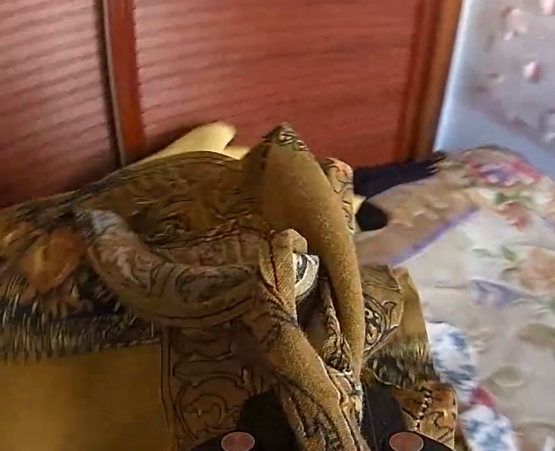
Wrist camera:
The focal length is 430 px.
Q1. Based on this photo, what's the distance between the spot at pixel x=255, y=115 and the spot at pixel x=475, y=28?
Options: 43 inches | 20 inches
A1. 43 inches

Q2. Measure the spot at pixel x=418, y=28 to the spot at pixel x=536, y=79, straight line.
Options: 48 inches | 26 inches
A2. 26 inches

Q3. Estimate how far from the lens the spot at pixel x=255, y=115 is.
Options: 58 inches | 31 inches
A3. 31 inches

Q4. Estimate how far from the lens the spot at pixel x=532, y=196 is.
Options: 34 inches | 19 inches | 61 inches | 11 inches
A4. 34 inches

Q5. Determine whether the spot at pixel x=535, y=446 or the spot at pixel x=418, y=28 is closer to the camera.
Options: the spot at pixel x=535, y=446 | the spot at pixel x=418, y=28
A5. the spot at pixel x=535, y=446

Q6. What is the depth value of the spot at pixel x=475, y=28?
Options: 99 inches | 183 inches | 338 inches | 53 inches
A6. 53 inches

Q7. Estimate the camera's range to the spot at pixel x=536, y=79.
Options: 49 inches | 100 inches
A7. 49 inches

